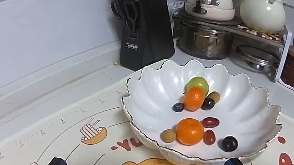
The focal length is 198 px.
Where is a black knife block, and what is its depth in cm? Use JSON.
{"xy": [148, 27], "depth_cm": 47.7}
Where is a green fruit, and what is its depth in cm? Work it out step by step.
Pixel: (197, 85)
Opposite edges: (187, 82), (209, 88)
Size in the image = √((209 - 187)² + (88 - 82)²) = 23 px
Actual size ≈ 4.8 cm
Distance from the camera = focal length · actual size / size in the image = 198 · 4.8 / 23 = 41.3 cm
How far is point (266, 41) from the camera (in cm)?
47.8
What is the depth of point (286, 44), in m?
0.44
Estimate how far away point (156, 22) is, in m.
0.49
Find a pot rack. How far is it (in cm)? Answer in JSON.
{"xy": [231, 27], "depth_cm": 53.8}
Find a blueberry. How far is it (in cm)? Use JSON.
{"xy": [178, 106], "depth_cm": 38.7}
